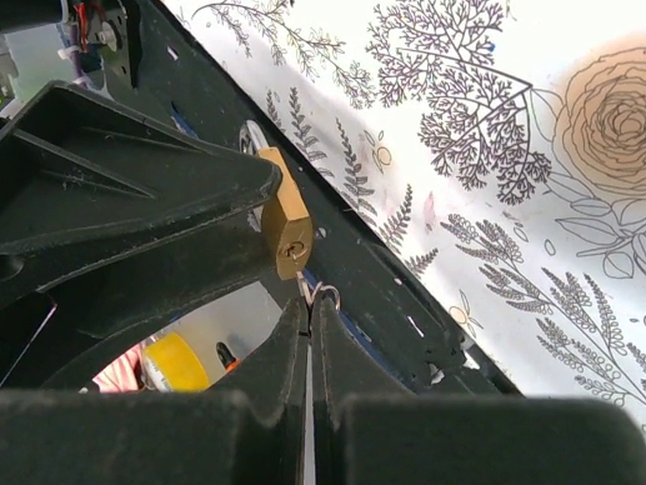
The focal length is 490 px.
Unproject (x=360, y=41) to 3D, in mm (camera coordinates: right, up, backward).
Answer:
(14, 73, -180)

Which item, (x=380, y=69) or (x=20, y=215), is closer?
(x=20, y=215)

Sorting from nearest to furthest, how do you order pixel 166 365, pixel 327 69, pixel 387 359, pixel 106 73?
1. pixel 327 69
2. pixel 387 359
3. pixel 106 73
4. pixel 166 365

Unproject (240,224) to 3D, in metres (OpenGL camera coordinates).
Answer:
(-0.032, 0.007, -0.191)

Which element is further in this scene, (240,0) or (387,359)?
(387,359)

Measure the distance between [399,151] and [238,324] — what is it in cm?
27.9

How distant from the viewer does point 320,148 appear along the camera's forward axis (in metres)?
0.23

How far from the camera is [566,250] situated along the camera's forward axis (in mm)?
155

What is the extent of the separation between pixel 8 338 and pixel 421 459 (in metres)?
0.17

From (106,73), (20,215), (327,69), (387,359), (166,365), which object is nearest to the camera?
(20,215)

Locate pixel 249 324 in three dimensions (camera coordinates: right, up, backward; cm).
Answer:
(-6.1, -6.7, -40.4)

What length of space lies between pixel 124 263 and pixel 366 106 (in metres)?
0.11

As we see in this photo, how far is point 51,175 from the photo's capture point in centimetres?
15.2

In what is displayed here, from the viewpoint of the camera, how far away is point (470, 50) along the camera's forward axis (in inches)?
5.86

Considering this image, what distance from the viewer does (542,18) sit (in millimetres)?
129

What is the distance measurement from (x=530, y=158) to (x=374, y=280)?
0.12 meters

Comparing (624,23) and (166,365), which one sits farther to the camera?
(166,365)

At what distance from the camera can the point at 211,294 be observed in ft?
0.58

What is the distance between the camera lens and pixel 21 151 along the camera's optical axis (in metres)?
0.15

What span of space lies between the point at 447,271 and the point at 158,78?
243 mm

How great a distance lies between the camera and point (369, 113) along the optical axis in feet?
0.63

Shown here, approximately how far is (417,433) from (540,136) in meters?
0.13

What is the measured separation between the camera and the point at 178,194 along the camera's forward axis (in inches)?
5.84
